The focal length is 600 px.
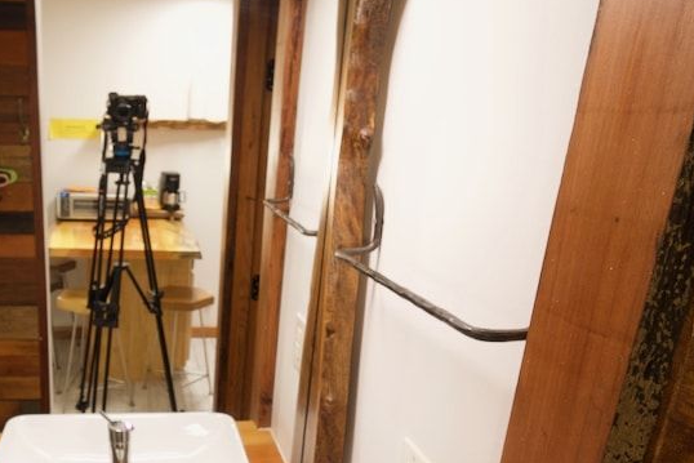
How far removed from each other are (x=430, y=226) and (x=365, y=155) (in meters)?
0.19

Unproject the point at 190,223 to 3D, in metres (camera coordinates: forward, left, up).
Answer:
(1.02, 0.28, 0.01)

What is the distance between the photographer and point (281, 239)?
110 cm

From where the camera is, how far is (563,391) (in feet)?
1.71

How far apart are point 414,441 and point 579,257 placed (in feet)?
1.22

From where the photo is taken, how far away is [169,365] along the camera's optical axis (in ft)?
3.36

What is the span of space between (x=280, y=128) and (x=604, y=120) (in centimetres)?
63

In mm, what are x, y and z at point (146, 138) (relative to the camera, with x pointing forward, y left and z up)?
(960, 331, 152)

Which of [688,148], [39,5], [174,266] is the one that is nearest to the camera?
[688,148]

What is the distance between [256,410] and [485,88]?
0.68m

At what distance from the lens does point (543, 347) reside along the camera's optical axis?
21.5 inches

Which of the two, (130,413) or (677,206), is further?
(130,413)

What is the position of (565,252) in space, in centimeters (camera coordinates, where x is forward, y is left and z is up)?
(54, -16, -2)

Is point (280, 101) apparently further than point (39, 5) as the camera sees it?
Yes

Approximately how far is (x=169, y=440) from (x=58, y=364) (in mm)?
252

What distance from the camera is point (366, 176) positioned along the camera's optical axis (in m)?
0.94

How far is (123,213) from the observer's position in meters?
0.96

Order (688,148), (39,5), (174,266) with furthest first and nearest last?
(174,266), (39,5), (688,148)

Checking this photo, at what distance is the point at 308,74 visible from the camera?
103cm

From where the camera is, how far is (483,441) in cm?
66

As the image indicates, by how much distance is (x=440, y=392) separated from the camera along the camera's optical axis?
743 millimetres

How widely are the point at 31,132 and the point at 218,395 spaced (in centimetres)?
56

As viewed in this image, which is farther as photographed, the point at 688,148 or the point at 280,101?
the point at 280,101
